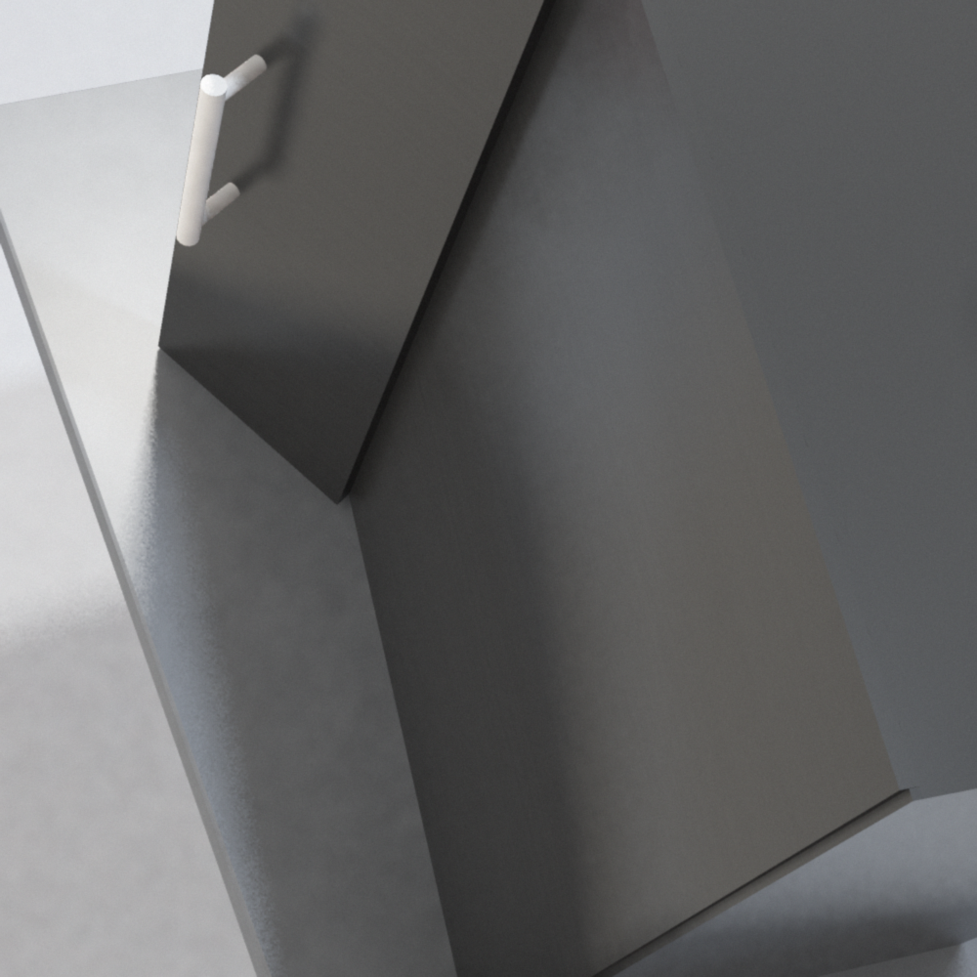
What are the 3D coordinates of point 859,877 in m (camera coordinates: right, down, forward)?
(0.126, 0.132, 0.609)

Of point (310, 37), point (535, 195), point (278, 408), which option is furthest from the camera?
point (278, 408)

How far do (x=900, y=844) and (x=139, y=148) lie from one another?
2.319ft

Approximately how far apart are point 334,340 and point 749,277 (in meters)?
0.385

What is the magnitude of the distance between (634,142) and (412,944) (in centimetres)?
49.1

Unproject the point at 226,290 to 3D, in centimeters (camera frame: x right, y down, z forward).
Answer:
(-13.6, -10.3, 93.2)

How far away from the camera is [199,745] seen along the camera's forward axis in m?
0.943

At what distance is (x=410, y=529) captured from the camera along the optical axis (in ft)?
2.983

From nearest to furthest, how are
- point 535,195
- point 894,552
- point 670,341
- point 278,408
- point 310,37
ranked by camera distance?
point 894,552
point 670,341
point 535,195
point 310,37
point 278,408

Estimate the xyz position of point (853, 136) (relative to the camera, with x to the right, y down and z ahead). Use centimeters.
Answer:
(11.7, -11.3, 57.5)

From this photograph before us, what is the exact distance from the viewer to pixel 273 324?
0.924 m

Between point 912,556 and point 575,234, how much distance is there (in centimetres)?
20.0

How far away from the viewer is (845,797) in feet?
1.673

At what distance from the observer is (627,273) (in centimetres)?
61.2

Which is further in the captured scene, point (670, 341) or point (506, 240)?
point (506, 240)

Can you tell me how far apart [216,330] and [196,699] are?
19.8cm

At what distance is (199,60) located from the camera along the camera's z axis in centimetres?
205.4

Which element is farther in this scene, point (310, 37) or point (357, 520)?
point (357, 520)

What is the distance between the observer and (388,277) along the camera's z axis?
82.1 cm

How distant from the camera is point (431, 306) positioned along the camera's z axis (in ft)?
2.728

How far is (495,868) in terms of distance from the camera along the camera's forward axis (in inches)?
33.02

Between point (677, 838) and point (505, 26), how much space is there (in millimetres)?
299
